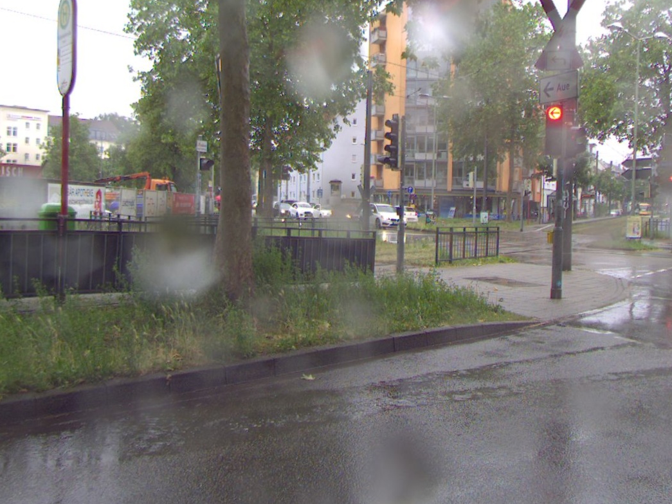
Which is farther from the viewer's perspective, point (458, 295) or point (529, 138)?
point (529, 138)

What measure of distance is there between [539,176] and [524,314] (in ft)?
10.3

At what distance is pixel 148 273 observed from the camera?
631cm

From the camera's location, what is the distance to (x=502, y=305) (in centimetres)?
917

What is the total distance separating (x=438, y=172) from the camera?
220ft

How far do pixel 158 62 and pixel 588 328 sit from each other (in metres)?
22.2

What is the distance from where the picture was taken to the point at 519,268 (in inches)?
589

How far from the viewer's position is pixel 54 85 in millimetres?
7268

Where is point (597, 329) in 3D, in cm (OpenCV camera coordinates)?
(313, 88, 780)

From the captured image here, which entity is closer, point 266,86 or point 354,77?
point 266,86

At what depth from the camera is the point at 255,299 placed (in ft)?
22.7

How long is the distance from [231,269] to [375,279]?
9.60 feet

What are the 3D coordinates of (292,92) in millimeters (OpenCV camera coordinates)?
(-2067, -7335, 29792)

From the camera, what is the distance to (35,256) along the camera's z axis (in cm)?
706

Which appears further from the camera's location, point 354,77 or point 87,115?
point 87,115

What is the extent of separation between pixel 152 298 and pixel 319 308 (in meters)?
1.91

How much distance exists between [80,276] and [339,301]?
10.4ft

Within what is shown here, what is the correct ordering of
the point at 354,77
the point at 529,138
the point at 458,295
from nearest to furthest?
1. the point at 458,295
2. the point at 529,138
3. the point at 354,77

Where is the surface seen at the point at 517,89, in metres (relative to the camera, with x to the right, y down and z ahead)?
(3.09, -2.67, 10.73)

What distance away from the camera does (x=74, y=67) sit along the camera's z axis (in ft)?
23.3

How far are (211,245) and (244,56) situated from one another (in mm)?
2105

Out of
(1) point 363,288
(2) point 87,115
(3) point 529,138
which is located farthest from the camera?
(2) point 87,115

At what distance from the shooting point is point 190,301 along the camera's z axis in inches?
266
